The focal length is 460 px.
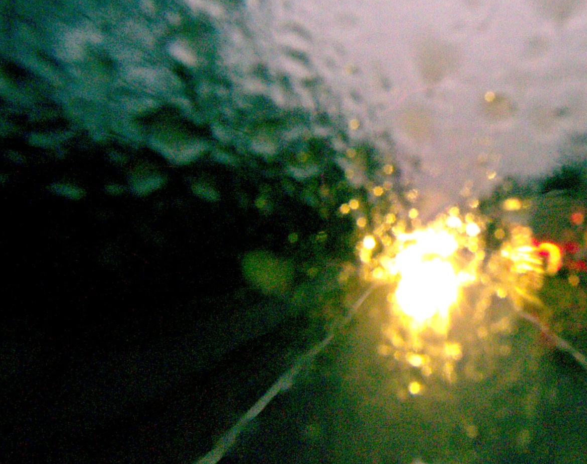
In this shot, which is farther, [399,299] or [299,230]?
[299,230]

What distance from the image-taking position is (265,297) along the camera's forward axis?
14678 millimetres

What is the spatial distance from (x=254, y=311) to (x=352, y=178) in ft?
129

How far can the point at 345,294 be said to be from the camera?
13.4 meters

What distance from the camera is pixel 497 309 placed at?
29.3ft

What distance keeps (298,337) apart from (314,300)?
4.97m

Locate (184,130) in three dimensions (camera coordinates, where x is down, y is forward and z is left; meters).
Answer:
(-7.61, 38.09, 7.75)

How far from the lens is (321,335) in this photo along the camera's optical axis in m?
8.18

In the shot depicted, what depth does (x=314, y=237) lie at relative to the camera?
123 ft

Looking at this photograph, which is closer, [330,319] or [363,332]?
[363,332]

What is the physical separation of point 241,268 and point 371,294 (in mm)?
13183

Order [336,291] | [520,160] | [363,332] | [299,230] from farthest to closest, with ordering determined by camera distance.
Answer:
[299,230], [520,160], [336,291], [363,332]

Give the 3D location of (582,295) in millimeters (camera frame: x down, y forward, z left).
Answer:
(1366, 8584, -6032)

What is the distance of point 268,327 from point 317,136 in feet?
134

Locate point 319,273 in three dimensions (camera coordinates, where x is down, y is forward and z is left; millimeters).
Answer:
(1888, 21401, -1127)

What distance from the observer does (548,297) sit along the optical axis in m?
10.1

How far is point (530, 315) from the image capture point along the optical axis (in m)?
8.14

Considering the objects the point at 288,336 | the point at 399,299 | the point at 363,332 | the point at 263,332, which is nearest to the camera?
the point at 363,332

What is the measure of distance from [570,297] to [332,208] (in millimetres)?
37450

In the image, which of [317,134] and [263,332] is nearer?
[263,332]

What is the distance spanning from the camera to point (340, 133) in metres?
46.4

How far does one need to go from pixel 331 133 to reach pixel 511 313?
40711 millimetres

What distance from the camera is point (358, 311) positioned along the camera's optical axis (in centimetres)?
1017
